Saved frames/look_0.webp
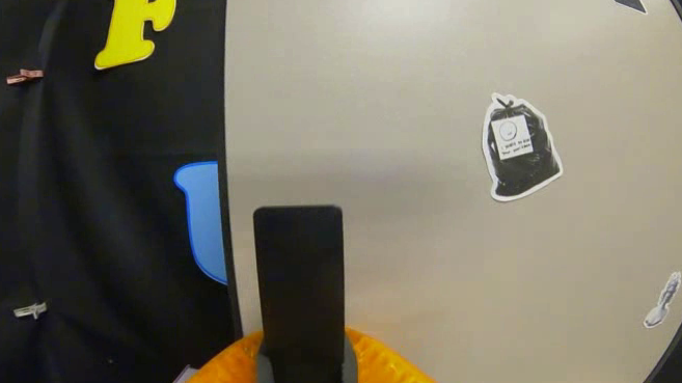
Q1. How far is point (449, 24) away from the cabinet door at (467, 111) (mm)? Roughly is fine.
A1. 49

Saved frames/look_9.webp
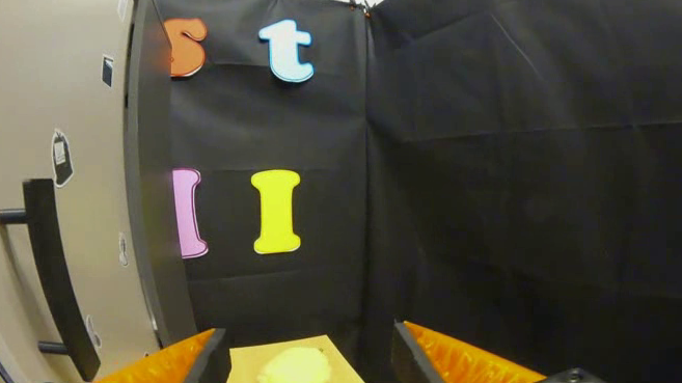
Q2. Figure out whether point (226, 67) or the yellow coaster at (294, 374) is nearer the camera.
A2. yellow coaster at (294, 374)

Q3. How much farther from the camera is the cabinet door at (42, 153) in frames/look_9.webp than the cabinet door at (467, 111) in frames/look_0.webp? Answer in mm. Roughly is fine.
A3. 22

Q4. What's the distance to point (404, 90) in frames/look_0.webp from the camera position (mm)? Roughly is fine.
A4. 135

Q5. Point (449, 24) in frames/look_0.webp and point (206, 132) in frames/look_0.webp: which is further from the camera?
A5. point (206, 132) in frames/look_0.webp

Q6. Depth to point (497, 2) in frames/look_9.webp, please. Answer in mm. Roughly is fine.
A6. 608

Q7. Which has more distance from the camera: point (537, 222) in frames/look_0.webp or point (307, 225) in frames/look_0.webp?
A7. point (537, 222) in frames/look_0.webp

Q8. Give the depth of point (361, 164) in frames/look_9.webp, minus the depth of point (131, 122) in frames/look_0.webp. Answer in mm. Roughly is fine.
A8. 558

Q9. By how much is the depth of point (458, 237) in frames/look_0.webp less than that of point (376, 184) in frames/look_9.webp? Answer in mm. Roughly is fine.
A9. 993

